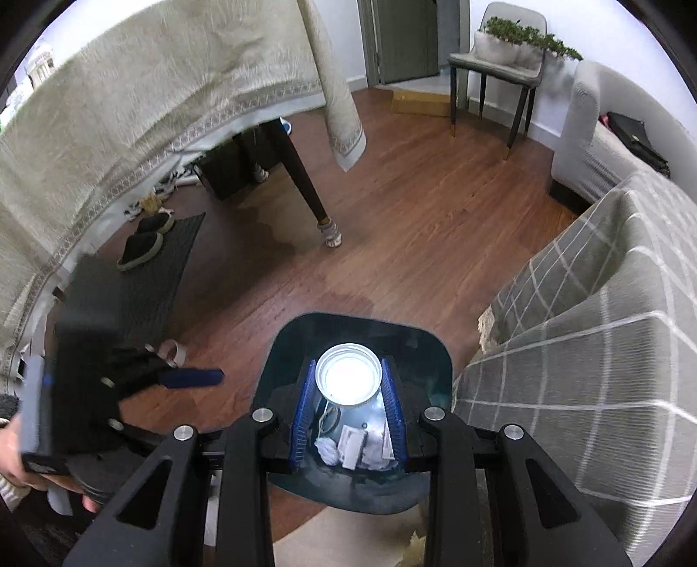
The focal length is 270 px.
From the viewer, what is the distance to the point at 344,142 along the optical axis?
0.445 m

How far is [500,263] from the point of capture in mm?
682

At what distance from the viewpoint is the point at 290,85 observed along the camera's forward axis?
1.034 ft

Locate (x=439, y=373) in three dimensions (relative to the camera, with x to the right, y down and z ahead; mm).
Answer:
(116, 101, 319)

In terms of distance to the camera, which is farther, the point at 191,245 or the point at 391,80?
the point at 391,80

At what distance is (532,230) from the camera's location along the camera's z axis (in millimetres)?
732

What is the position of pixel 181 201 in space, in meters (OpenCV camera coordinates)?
(-0.834, -0.463, 1.095)

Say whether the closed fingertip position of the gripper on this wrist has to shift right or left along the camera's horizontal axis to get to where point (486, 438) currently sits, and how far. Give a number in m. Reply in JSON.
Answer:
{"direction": "right", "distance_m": 0.043}

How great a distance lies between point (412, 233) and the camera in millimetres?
775

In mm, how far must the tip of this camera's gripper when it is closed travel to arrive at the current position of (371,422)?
444

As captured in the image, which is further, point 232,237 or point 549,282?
point 232,237

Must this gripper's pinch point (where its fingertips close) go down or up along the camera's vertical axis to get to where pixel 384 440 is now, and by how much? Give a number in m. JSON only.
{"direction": "down", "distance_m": 0.240}

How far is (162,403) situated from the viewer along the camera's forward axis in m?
0.578

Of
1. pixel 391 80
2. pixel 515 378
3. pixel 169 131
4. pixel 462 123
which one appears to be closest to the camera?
pixel 515 378

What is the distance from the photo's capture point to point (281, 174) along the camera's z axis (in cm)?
104.4

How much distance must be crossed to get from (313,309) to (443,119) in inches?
52.01

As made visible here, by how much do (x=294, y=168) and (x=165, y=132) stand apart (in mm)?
335

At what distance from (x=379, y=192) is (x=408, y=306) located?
1.510 ft

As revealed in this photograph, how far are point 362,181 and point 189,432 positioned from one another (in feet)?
3.280

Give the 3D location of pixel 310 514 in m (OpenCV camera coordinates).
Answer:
(-0.080, 0.459, 0.417)

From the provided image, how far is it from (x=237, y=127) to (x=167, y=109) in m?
0.126

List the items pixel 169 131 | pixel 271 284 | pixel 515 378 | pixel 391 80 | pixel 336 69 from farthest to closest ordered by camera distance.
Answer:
pixel 391 80 → pixel 271 284 → pixel 336 69 → pixel 169 131 → pixel 515 378

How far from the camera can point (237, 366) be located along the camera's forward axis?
61.9 cm

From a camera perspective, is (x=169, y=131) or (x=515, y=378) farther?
(x=169, y=131)

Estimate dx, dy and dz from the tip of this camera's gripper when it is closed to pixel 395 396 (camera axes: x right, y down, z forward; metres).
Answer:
(0.016, 0.000, -0.040)

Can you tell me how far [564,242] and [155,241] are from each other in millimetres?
1236

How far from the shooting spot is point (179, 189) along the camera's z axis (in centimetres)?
118.2
